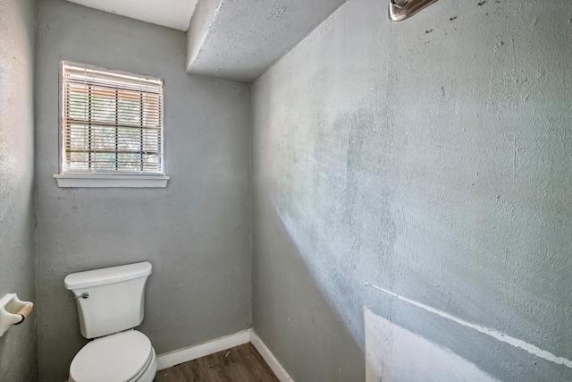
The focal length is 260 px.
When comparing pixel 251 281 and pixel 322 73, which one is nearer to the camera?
pixel 322 73

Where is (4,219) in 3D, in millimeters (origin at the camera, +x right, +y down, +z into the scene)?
(-1237, 125, 1125)

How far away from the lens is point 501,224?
0.67 m

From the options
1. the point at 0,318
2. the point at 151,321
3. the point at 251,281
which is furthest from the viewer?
the point at 251,281

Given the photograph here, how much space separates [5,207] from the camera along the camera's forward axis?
114cm

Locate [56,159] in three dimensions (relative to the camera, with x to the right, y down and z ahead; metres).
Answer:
(-1.37, -0.19, 1.53)

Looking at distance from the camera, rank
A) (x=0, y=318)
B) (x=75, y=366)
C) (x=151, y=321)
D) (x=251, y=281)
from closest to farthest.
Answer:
(x=0, y=318)
(x=75, y=366)
(x=151, y=321)
(x=251, y=281)

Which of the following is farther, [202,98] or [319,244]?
[202,98]

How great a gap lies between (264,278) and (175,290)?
653mm

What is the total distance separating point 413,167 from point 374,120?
0.26 meters

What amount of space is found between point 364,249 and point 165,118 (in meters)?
1.58

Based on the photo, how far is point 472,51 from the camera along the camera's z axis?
2.38 ft

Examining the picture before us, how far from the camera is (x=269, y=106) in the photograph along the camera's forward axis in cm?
183

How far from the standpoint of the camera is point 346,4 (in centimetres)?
115

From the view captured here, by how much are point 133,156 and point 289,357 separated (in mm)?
1691

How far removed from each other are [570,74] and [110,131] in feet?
6.97

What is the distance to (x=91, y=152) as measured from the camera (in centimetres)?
165

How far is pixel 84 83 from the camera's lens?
5.32 feet

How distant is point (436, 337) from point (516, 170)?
55cm

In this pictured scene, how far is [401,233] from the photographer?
3.02 ft

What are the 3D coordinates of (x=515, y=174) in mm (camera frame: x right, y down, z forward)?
(575, -43, 643)

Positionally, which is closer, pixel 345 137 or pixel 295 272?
pixel 345 137

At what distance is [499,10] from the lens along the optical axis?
2.21ft
